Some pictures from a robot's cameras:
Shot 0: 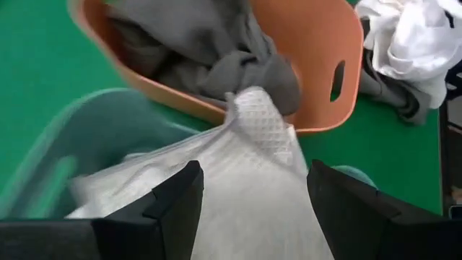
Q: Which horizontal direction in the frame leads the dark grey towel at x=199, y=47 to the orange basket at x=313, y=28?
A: Right.
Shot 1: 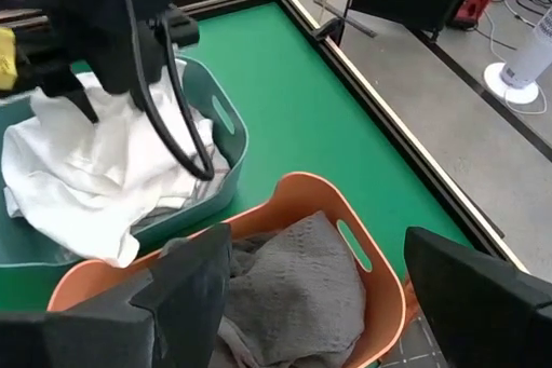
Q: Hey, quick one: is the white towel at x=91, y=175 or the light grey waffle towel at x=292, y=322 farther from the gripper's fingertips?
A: The white towel.
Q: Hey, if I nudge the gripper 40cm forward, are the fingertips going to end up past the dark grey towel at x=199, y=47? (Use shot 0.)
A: Yes.
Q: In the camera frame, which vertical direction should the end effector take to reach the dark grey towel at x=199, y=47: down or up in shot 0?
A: Up.
